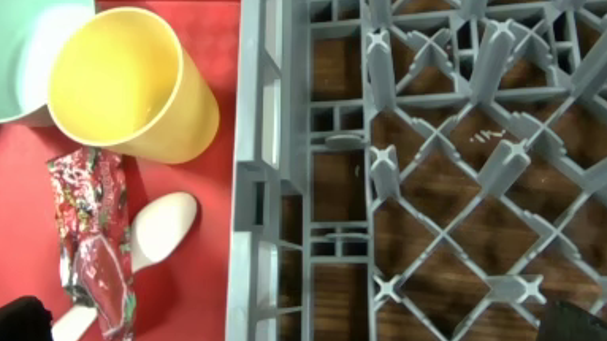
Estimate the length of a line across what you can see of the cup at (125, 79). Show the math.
Physical span ≈ 8.9 cm
Endpoints: (55, 63), (214, 100)
Apparent span = sqrt((214 - 55)^2 + (100 - 63)^2) = 163 px
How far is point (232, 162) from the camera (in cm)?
32.6
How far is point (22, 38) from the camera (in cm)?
38.4
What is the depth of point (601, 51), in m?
0.240
